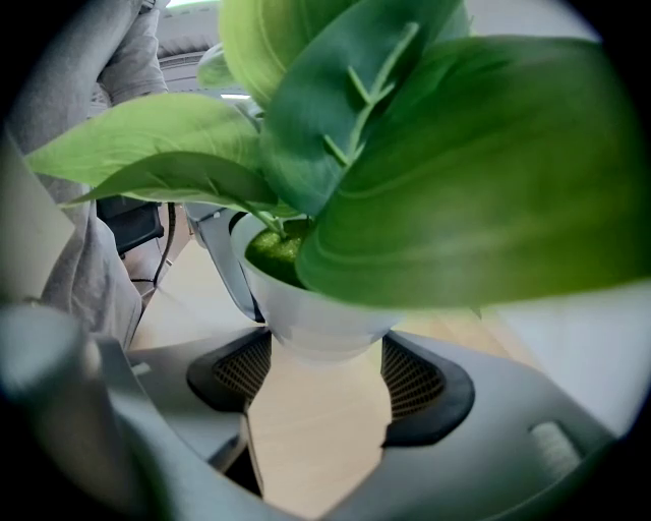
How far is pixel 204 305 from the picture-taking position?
0.227 metres

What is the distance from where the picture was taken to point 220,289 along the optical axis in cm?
26.4

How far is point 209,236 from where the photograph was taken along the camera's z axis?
94 millimetres

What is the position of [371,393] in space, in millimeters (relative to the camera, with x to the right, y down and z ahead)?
(62, 188, 166)

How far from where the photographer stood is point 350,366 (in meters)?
0.197

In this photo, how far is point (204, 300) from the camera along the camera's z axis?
23.4 centimetres

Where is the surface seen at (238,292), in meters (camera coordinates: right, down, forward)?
(-0.063, 0.025, 0.099)

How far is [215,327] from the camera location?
203 millimetres

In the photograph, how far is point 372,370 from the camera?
195 millimetres

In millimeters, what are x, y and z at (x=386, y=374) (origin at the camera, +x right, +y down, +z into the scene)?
(43, 86, 92)

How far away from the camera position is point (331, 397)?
0.517ft

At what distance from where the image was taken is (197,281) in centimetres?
26.3
